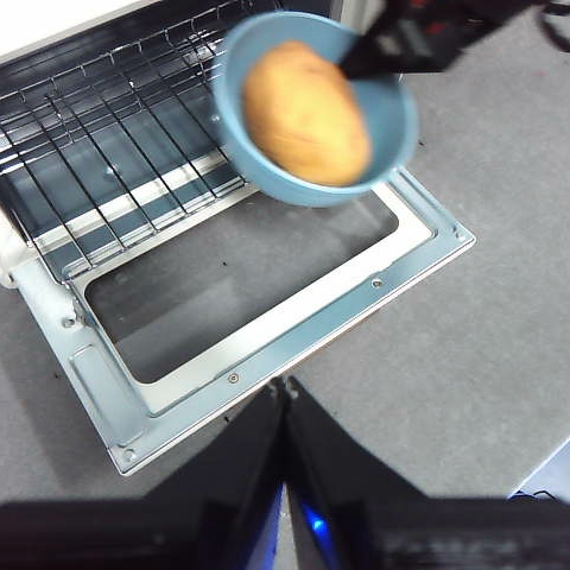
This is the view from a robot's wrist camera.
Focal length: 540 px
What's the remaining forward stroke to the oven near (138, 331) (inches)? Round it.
approx. 10 inches
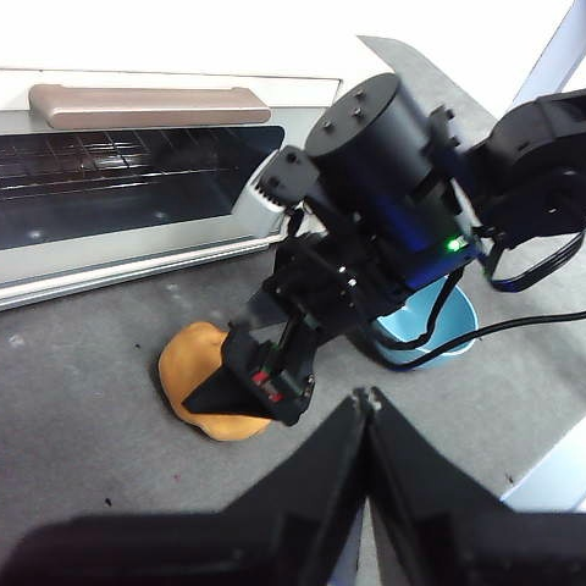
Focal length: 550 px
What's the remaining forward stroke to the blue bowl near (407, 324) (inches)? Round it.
approx. 16 inches
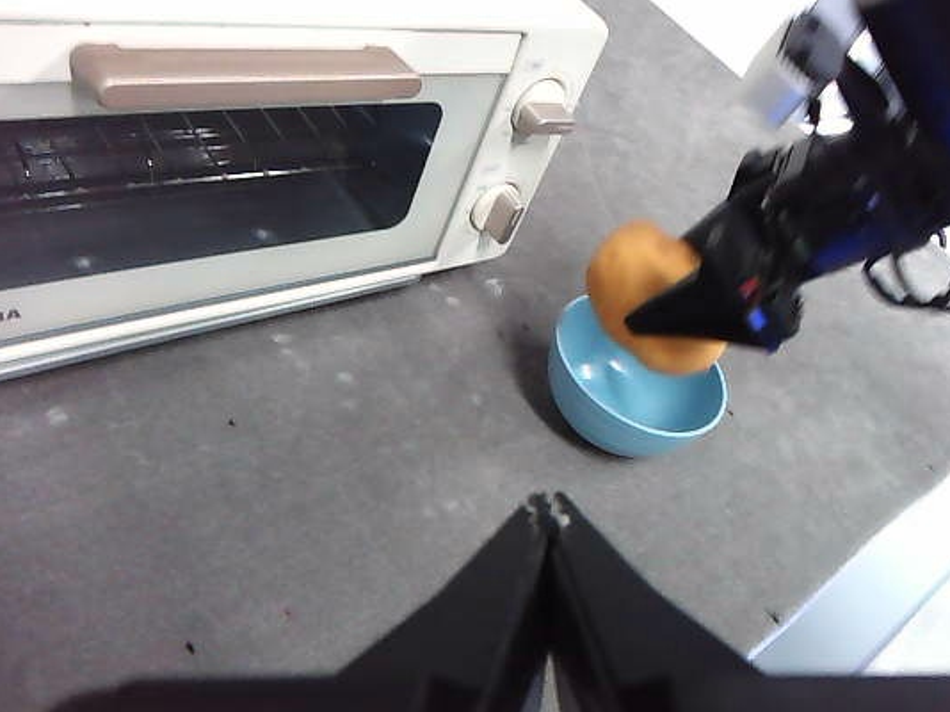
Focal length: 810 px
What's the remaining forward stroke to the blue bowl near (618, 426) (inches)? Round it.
approx. 13 inches
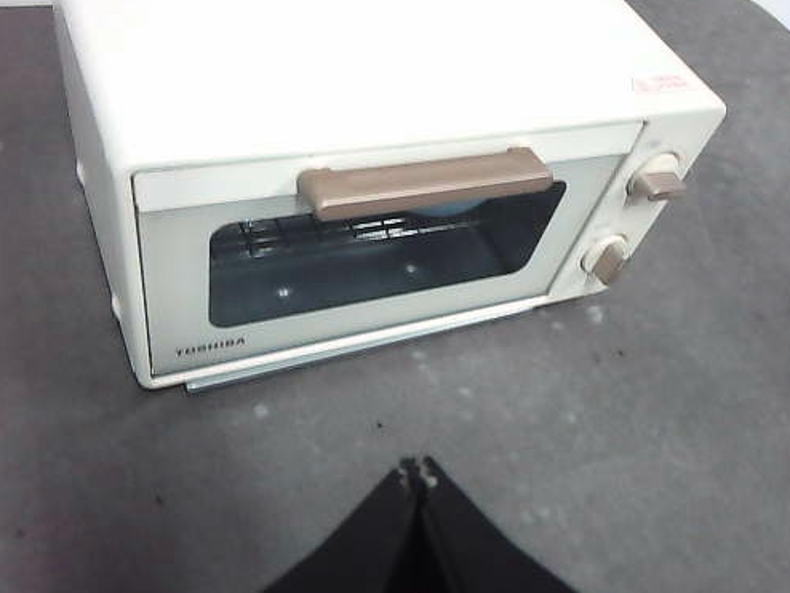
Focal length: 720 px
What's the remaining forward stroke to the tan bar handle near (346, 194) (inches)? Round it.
approx. 9 inches
